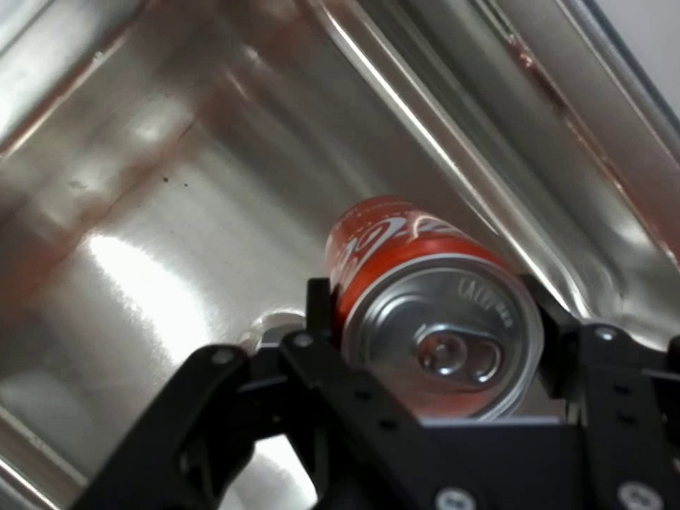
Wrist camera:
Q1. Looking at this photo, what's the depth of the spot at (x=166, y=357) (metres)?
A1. about 0.330 metres

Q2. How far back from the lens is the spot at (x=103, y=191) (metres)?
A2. about 0.307 metres

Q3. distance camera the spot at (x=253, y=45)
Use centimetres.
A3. about 29.5 centimetres

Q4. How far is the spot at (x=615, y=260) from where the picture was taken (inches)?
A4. about 11.6 inches

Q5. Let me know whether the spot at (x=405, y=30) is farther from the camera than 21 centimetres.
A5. yes

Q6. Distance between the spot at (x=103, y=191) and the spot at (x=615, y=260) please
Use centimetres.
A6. about 29.8 centimetres

